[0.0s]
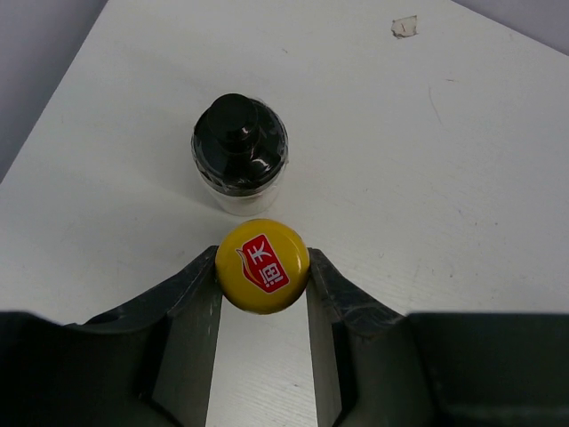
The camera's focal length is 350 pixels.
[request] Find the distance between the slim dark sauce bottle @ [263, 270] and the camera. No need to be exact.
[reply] Approximately 119 mm.
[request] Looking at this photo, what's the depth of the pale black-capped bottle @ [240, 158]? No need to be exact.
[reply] Approximately 195 mm.
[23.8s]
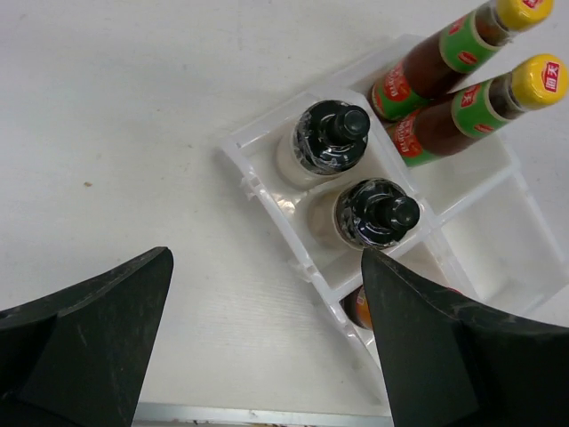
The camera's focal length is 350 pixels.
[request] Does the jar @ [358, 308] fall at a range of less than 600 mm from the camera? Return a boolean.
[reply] True
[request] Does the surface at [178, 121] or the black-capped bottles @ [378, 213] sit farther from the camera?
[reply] The surface at [178, 121].
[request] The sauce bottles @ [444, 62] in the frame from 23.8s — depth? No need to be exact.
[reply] Approximately 278 mm.
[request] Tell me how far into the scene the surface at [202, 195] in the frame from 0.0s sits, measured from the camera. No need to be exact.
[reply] Approximately 309 mm.
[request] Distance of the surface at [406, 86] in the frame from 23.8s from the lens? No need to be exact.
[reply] Approximately 322 mm.
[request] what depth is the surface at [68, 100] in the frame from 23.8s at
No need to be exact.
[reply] Approximately 336 mm.
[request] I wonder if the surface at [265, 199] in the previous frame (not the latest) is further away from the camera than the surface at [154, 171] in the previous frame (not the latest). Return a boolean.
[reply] False
